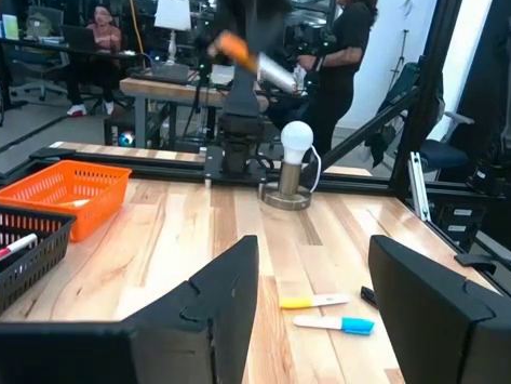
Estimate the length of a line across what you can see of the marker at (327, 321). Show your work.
True span ≈ 8.2 cm
Edges: (295, 317), (371, 328)
Apparent span = √((371 - 295)² + (328 - 317)²) = 77 px
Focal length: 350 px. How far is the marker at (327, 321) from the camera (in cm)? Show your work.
Depth = focal length × true span / apparent span = 350 × 8.2 / 77 = 37.3 cm
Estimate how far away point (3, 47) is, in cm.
343.4
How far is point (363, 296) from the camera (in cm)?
43.1
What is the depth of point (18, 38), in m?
3.357
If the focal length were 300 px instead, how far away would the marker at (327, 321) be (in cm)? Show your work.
Depth = focal length × true span / apparent span = 300 × 8.2 / 77 = 31.9 cm
